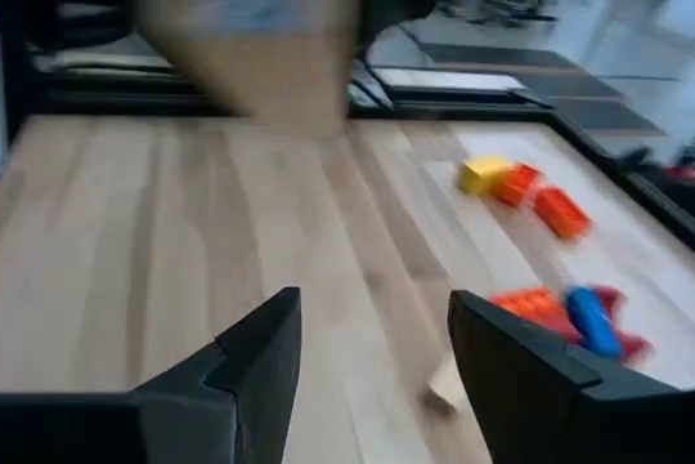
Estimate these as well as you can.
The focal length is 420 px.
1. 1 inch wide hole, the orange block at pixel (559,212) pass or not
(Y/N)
N
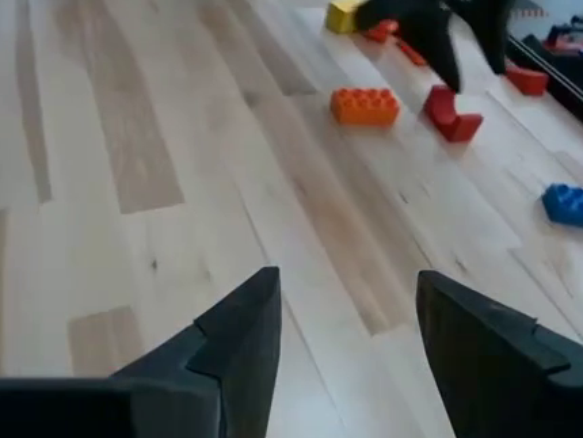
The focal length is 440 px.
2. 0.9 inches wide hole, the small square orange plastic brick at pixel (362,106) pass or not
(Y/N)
N
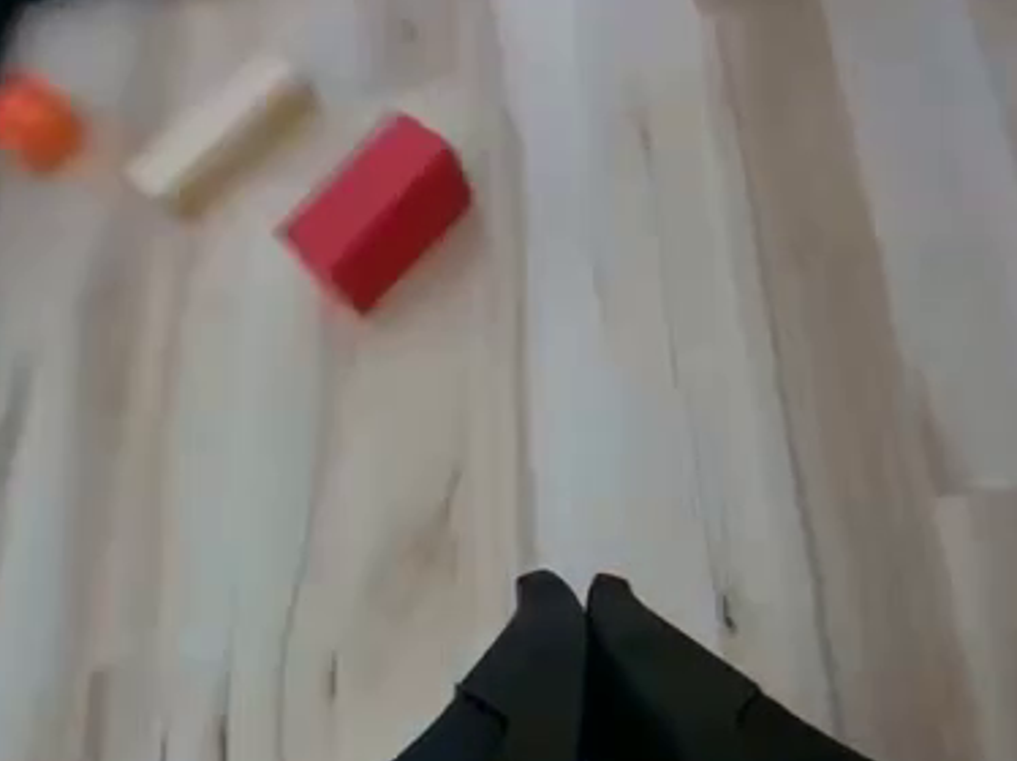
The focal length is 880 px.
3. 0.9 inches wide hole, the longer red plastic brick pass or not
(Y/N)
N
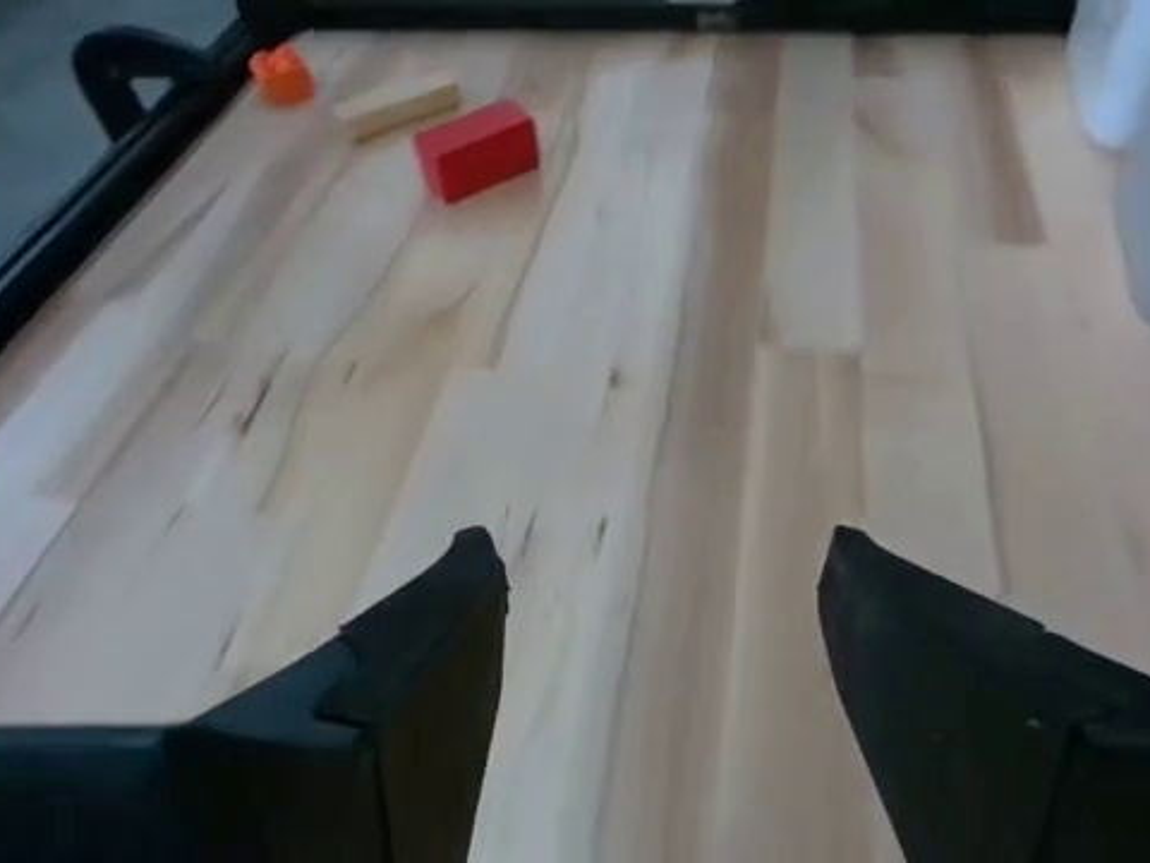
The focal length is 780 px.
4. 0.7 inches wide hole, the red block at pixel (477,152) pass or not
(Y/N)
N
